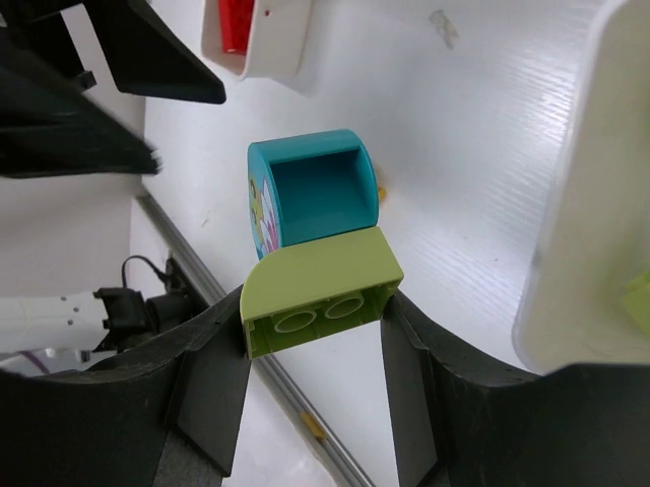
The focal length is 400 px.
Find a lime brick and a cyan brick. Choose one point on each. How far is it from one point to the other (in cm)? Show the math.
Lime brick: pixel (319, 289), depth ≈ 10.8 cm
Cyan brick: pixel (314, 192), depth ≈ 12.4 cm
Gap in the image plane ≈ 2.8 cm
Depth gap = 12.4 − 10.8 = 1.6 cm
Distance = √(gap in the image plane² + depth gap²) = √(2.8² + 1.6²) = 3.2 cm
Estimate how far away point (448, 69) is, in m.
0.268
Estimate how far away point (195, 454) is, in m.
0.083
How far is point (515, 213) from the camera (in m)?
0.248
